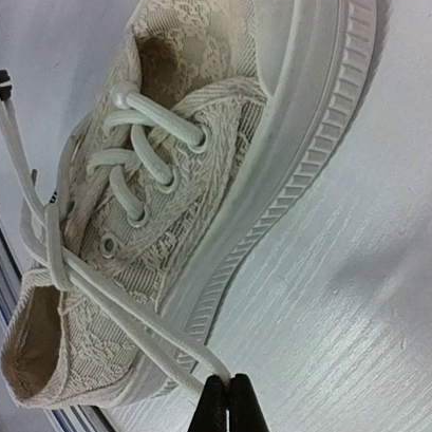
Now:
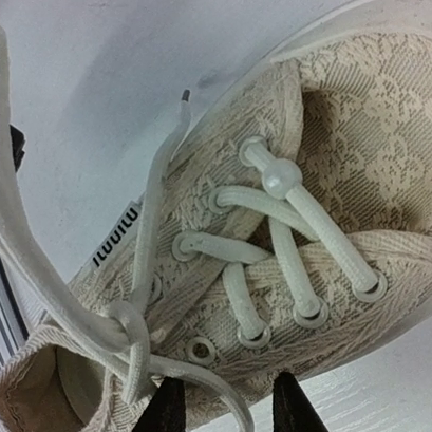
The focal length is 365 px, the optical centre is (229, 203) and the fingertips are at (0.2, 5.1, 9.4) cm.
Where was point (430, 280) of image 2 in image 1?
[238, 111]
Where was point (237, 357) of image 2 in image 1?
[130, 239]
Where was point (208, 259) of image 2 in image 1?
[100, 170]
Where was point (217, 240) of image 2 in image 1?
[102, 154]
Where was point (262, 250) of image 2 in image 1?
[128, 150]
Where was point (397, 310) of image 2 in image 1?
[226, 148]
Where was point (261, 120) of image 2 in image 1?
[119, 72]
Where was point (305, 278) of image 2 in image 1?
[154, 154]
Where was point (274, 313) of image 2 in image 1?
[145, 191]
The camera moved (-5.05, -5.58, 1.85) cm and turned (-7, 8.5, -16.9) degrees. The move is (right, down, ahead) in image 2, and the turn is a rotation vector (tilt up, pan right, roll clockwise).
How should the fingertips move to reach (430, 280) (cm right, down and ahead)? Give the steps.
Match in image 1: (238, 111)
Lens distortion: large, but it has little effect on this depth
Without the rotation = (238, 111) rotated by (7, -8.5, 16.9) degrees = (218, 61)
Parallax in y = 61 - 280 = -219 px
Pixels from centre = 61 - 203 = -142 px
Depth = (focal length * move down - pixels from centre * move ahead) / parallax = (365 * (-5.58) - (-142) * 1.85) / (-219) = (-2036.7 - (-262.7)) / (-219) = -1774 / (-219) = 8.1 cm
Right of the camera: about 5.1 cm
Down from the camera: about 1.9 cm
From the fingertips = (right, down, depth) - fingertips = (5.1, 1.9, 8.1) - (0.2, 5.1, 9.4) = (4.9, -3.2, -1.3) cm
Is that point where the fingertips would close? no
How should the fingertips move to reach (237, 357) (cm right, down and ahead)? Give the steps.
Match in image 1: (130, 239)
Lens distortion: large, but it has little effect on this depth
Without the rotation = (130, 239) rotated by (7, -8.5, 16.9) degrees = (70, 155)
Parallax in y = 155 - 357 = -202 px
Pixels from centre = 155 - 203 = -48 px
Depth = (focal length * move down - pixels from centre * move ahead) / parallax = (365 * (-5.58) - (-48) * 1.85) / (-202) = (-2036.7 - (-88.8)) / (-202) = -1947.9 / (-202) = 9.6 cm
Right of the camera: about 0.2 cm
Down from the camera: about 4.3 cm
From the fingertips = (right, down, depth) - fingertips = (0.2, 4.3, 9.6) - (0.2, 5.1, 9.4) = (0.0, -0.8, 0.2) cm
Is that point where the fingertips would close? maybe
